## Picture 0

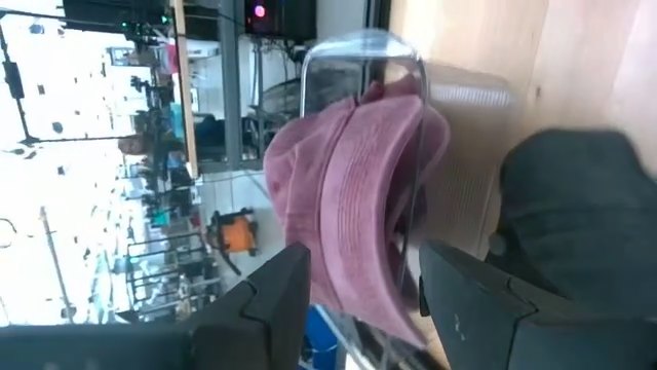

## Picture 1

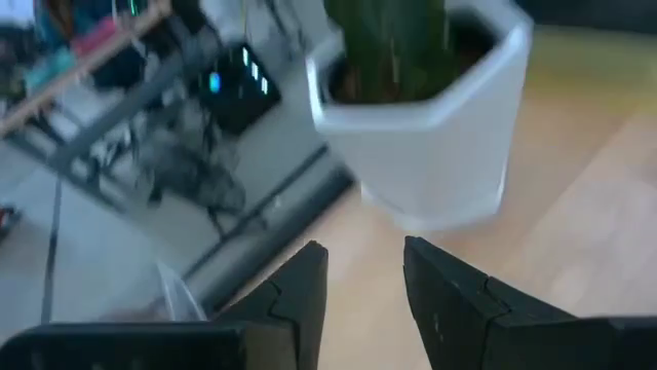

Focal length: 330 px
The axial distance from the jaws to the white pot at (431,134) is 78 millimetres.
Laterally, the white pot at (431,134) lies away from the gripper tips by 42 millimetres right.
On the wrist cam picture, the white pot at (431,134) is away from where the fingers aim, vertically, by 22 millimetres up.
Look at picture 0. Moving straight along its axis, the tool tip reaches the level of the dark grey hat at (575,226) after 50 millimetres.
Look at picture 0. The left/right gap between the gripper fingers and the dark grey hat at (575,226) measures 110 millimetres right.
